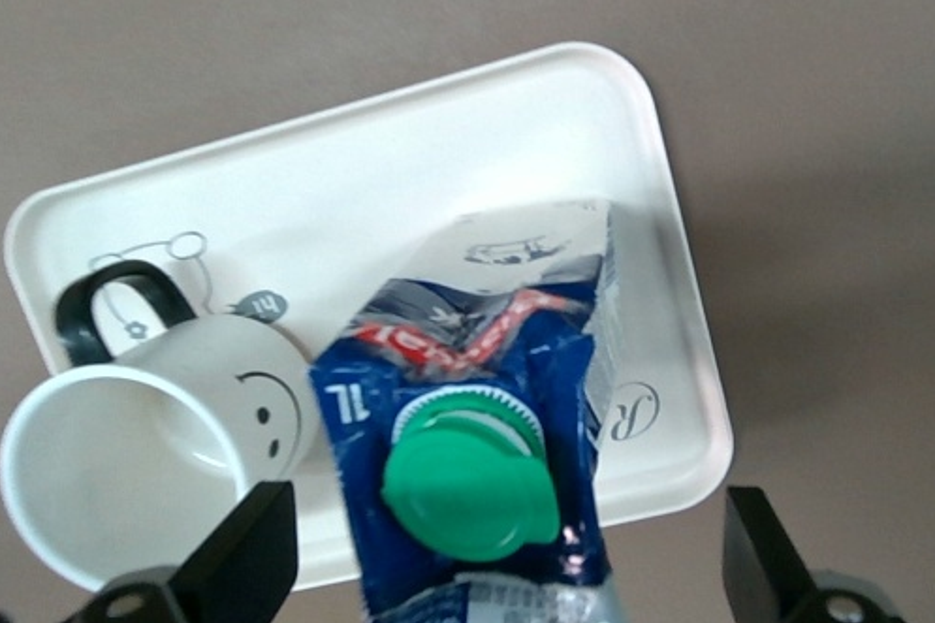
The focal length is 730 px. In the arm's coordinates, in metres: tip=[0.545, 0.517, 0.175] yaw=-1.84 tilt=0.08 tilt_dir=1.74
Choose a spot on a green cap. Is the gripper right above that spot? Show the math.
Green cap: pixel (467, 486)
Spot straight below the gripper: (517, 505)
Offset right in the picture: about -0.004 m
Offset up in the picture: about 0.020 m
Picture right, in the arm's axes = (cos(yaw), sin(yaw)) = (cos(-1.84), sin(-1.84)) = (-0.266, -0.964)
Picture up, in the arm's axes = (-sin(yaw), cos(yaw)) = (0.964, -0.266)
Move = offset right * picture right + offset up * picture up = -0.004 * (-0.266, -0.964) + 0.020 * (0.964, -0.266) = (0.020, -0.001) m
Target = tip + move = (0.545, 0.517) + (0.020, -0.001) = (0.565, 0.516) m
Length of the move = sqrt(0.020^2 + (-0.001)^2) = 0.02002 m
Lined up (within 0.02 m)? 0.02002 >= 0.02, so no
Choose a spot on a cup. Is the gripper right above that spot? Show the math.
Cup: pixel (136, 448)
Spot straight below the gripper: (517, 505)
Offset right in the picture: about -0.197 m
Offset up in the picture: about -0.057 m (measured in the arm's xy plane; from this camera angle, the point appears above the landing spot)
Picture right, in the arm's axes = (cos(yaw), sin(yaw)) = (cos(-1.84), sin(-1.84)) = (-0.266, -0.964)
Picture up, in the arm's axes = (-sin(yaw), cos(yaw)) = (0.964, -0.266)
Move = offset right * picture right + offset up * picture up = -0.197 * (-0.266, -0.964) + (-0.057) * (0.964, -0.266) = (-0.003, 0.205) m
Target = tip + move = (0.545, 0.517) + (-0.003, 0.205) = (0.542, 0.722) m
Length of the move = sqrt((-0.003)^2 + 0.205^2) = 0.205 m
Lined up (within 0.02 m)? 0.205 >= 0.02, so no
